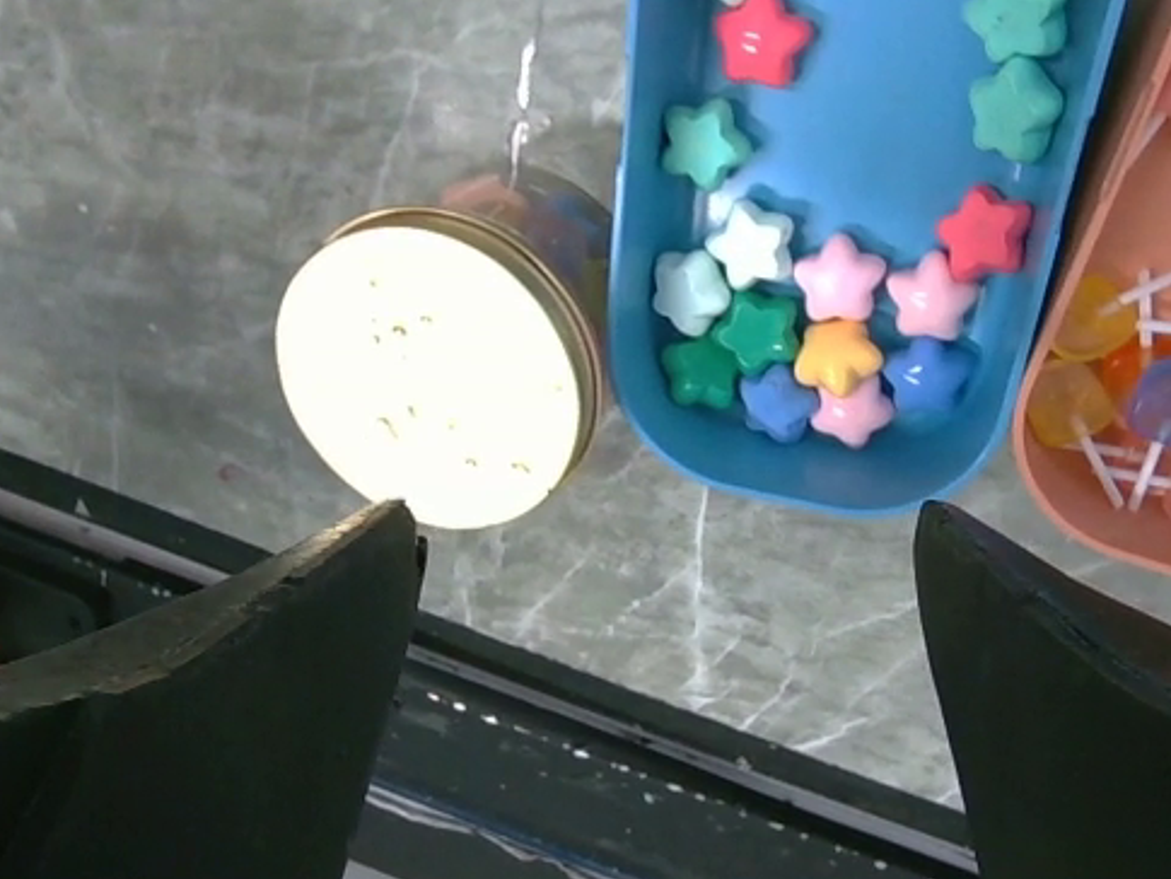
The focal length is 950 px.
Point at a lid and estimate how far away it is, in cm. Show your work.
Position in the image: (428, 375)
Endpoints: (333, 243), (524, 510)
Span in the image = √((524 - 333)² + (510 - 243)²) = 328 px
Actual span ≈ 8.0 cm
Distance = focal length · actual span / span in the image = 950 · 8.0 / 328 = 23.2 cm
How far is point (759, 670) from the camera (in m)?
0.33
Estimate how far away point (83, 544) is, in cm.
39.8
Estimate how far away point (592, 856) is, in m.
0.39
